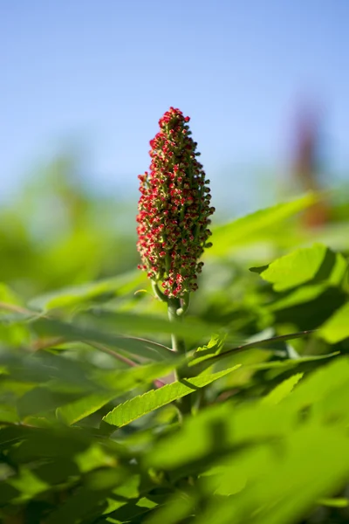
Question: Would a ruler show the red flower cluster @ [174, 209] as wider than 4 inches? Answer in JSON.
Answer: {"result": false}

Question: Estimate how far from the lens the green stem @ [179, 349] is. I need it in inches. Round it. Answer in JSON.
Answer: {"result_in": 28}

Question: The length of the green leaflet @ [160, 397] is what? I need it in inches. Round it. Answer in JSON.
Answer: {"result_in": 4}

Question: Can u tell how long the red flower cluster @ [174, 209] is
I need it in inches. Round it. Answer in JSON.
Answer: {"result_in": 6}

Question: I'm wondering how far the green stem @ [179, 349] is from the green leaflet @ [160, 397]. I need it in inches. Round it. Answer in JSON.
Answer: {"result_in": 4}

